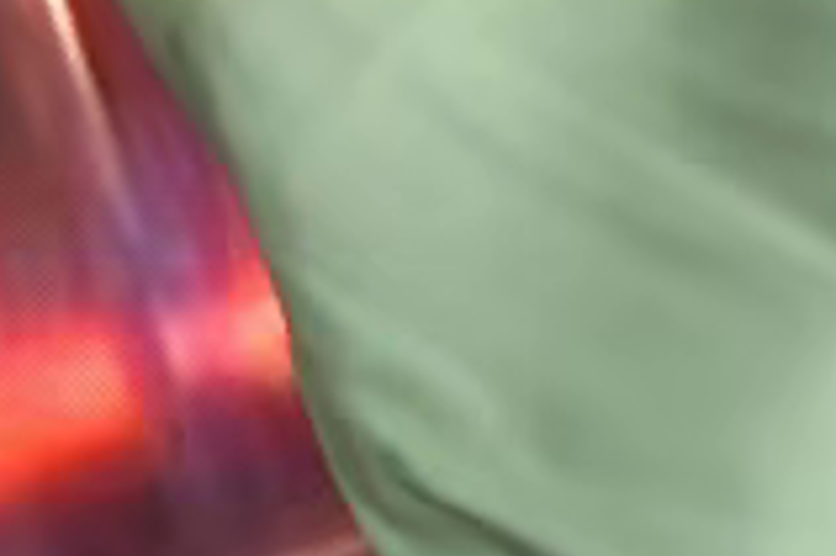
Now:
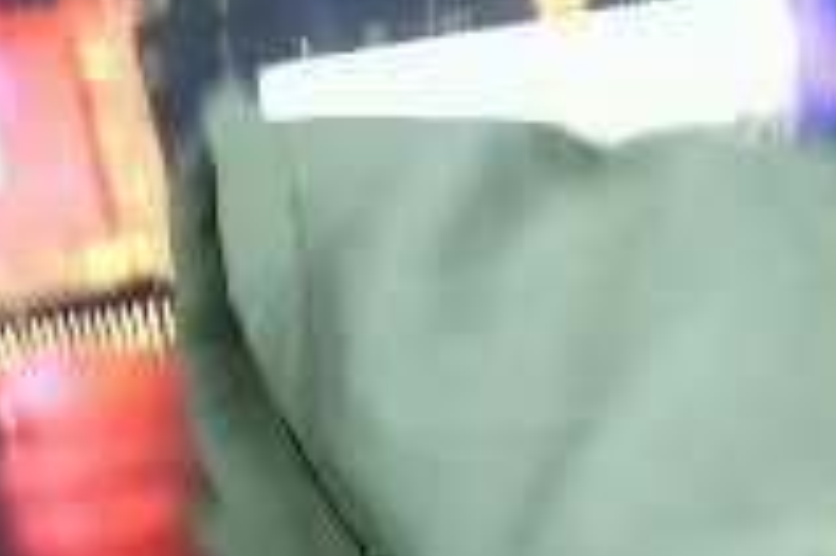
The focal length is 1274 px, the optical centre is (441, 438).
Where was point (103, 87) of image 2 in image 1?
out of view
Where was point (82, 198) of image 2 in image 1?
out of view
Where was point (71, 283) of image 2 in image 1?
out of view
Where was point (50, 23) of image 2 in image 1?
out of view
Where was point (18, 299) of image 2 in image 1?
out of view
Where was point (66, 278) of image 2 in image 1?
out of view
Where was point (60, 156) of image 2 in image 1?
out of view
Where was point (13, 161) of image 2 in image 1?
out of view
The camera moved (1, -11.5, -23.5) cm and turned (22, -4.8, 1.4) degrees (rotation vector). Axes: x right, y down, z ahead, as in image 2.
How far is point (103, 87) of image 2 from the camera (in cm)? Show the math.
Match in image 1: out of view, so can't triangulate
Estimated depth ≈ 38.8 cm
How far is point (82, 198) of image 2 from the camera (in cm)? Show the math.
Match in image 1: out of view, so can't triangulate
Estimated depth ≈ 38.5 cm
